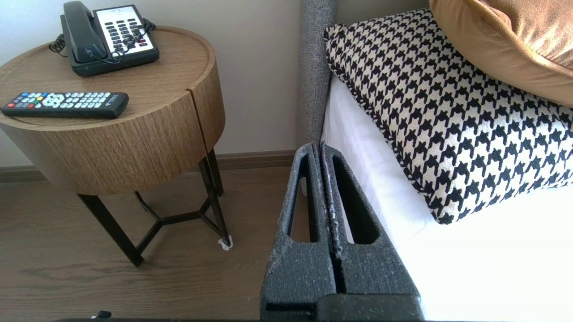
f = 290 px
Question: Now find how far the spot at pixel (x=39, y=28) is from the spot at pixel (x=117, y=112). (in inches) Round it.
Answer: 20 inches.

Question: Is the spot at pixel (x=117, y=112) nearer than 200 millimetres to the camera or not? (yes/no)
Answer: No.

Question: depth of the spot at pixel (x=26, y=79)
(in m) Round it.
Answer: 0.50 metres.

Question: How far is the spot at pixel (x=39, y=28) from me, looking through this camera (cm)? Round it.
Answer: 70 centimetres.

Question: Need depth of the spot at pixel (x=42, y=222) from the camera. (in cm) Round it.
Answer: 108 centimetres.

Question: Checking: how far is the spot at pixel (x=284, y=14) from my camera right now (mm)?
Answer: 696 millimetres.

